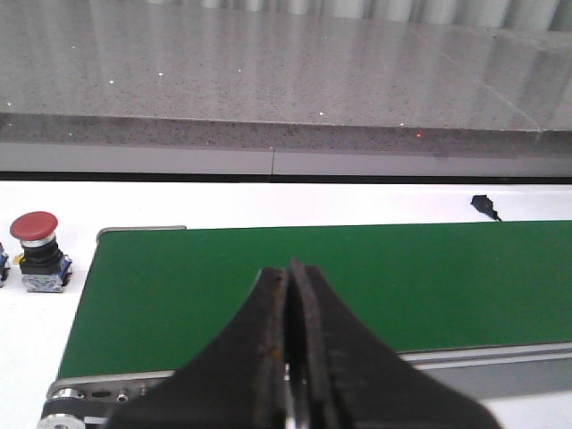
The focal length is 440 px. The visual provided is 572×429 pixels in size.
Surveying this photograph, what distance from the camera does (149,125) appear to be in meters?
0.557

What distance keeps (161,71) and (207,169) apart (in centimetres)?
19.4

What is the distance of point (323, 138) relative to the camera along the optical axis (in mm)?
590

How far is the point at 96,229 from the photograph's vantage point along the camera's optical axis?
51.6cm

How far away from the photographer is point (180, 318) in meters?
0.337

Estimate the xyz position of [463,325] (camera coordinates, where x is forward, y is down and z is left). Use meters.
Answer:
(0.354, 0.105, -0.142)

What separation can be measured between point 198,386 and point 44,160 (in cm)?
60.6

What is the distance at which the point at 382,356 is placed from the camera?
0.072 metres

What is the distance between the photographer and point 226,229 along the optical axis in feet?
1.405

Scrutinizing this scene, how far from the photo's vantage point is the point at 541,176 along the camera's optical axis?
0.691 meters

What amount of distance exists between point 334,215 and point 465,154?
0.721 feet

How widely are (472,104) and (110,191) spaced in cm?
54.3

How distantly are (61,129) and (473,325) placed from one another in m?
0.507

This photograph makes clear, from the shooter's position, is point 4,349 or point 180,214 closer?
point 4,349

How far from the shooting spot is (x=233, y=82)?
67.3 centimetres

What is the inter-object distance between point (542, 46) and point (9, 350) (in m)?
1.149

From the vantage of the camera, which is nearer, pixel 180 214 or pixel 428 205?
pixel 180 214

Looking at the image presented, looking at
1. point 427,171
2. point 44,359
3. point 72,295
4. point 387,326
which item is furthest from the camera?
point 427,171

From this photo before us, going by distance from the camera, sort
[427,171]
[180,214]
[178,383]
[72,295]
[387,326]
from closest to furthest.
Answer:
[178,383] < [387,326] < [72,295] < [180,214] < [427,171]

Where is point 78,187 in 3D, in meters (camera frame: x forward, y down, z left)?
(0.581, -0.010, 0.275)

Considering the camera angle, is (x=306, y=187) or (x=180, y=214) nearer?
(x=180, y=214)

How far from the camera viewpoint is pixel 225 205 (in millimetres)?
574

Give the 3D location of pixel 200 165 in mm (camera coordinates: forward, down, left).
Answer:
(607, -40, 119)
